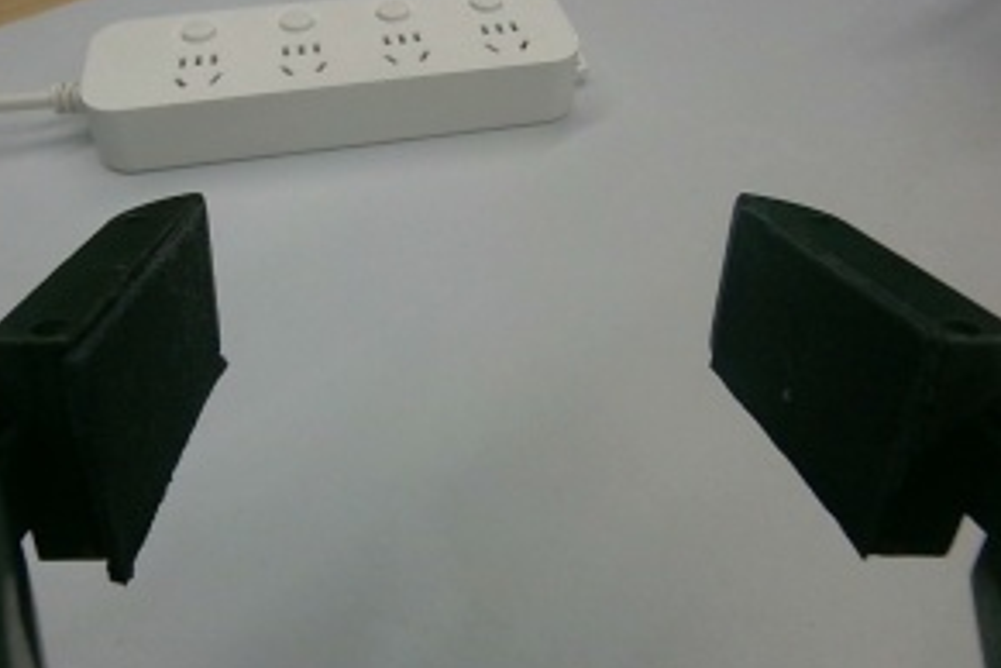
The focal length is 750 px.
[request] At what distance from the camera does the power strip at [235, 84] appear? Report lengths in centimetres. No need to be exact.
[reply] It's roughly 30 cm from the lens.
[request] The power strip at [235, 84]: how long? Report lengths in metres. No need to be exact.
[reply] I make the power strip at [235, 84] about 0.20 m.
